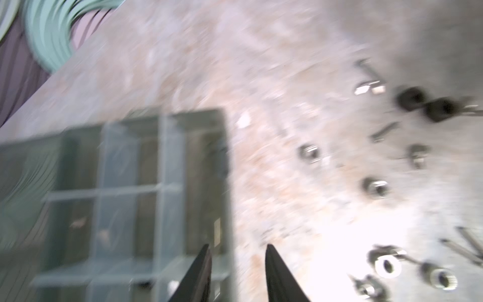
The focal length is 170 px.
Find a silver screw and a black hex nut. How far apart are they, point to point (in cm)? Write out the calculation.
Silver screw: pixel (378, 136), depth ≈ 19.9 cm
Black hex nut: pixel (411, 99), depth ≈ 19.9 cm
Difference in the image plane ≈ 5.8 cm
Depth difference = 19.9 − 19.9 = 0.0 cm
Total distance = √(difference in the image plane² + depth difference²) = √(5.8² + 0.0²) = 5.8 cm
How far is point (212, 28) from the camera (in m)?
0.256
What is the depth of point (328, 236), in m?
0.189
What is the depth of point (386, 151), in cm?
19.5
